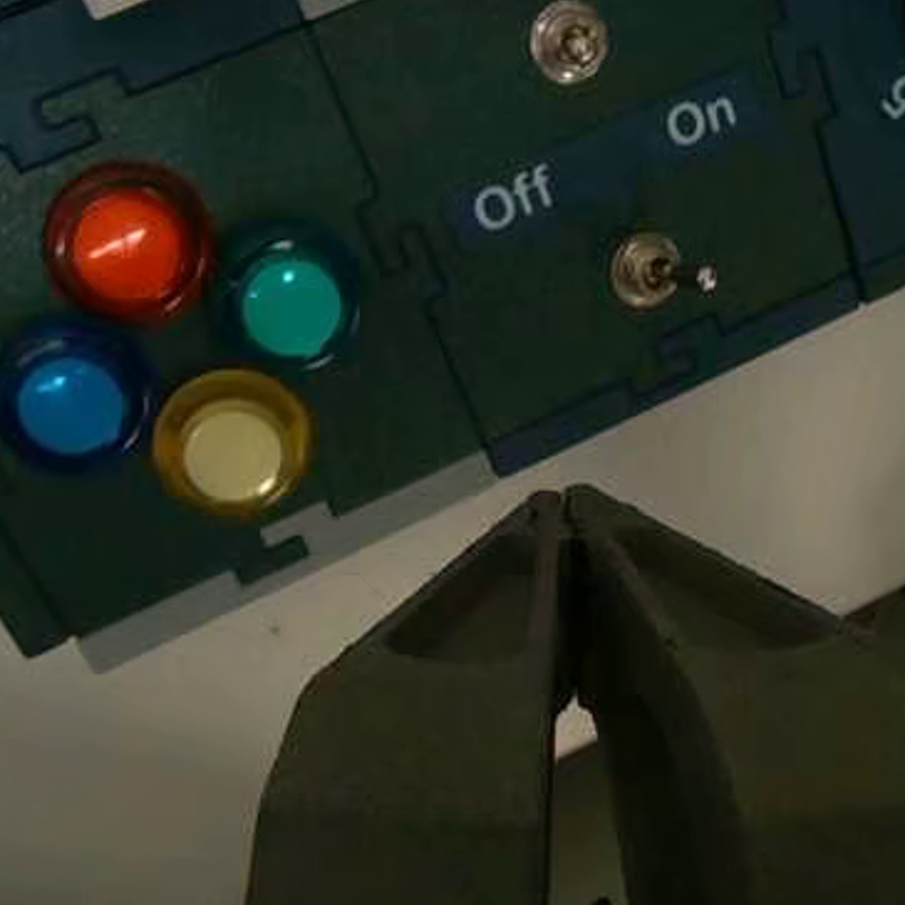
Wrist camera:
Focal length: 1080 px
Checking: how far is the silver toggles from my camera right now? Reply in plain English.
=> Somewhere near 9.0 inches.
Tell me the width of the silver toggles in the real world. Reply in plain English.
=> I'd say 0.7 inches.
